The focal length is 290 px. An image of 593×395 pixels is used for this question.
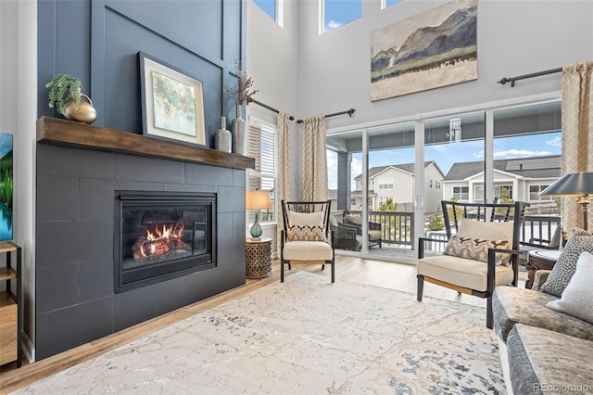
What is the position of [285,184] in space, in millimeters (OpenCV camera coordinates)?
(-177, -208, 4793)

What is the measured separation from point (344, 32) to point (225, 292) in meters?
4.63

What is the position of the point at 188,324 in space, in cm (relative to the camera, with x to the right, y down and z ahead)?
(-86, 102, 229)

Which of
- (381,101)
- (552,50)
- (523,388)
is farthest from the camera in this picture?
(381,101)

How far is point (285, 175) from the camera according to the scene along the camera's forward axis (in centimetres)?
482

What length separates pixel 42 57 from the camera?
6.20 ft

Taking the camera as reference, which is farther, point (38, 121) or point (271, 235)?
point (271, 235)

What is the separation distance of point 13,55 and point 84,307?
195cm

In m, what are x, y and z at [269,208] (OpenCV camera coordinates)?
(-0.35, 0.14, 3.66)

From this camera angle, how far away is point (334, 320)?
7.85 feet

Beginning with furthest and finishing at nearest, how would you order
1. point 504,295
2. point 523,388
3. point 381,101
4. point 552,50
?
point 381,101 → point 552,50 → point 504,295 → point 523,388

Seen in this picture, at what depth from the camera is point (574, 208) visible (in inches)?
125

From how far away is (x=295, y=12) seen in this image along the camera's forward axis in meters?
5.42

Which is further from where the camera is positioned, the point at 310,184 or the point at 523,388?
the point at 310,184

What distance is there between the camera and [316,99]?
5266 millimetres

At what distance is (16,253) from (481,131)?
5.00 meters

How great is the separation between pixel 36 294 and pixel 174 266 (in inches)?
39.3

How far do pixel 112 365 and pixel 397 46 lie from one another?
5.14 m

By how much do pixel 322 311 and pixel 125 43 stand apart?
284 centimetres

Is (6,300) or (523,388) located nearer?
(523,388)

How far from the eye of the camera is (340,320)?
2.40m

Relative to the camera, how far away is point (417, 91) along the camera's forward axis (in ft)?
14.2

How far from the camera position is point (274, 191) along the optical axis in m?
4.84
